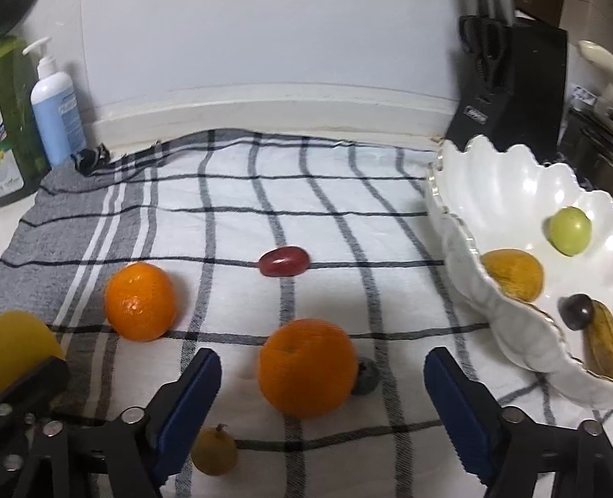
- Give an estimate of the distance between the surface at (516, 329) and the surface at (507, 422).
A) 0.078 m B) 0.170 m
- A)
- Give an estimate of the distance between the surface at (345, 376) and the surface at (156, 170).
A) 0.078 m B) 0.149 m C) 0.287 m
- C)
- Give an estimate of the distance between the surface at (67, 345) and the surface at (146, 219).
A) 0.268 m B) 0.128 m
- B)
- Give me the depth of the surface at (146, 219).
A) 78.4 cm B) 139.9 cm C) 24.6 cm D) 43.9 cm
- C)
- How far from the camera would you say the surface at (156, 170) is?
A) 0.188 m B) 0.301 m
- B)
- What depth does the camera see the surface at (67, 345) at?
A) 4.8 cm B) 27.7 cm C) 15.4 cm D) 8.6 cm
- C)
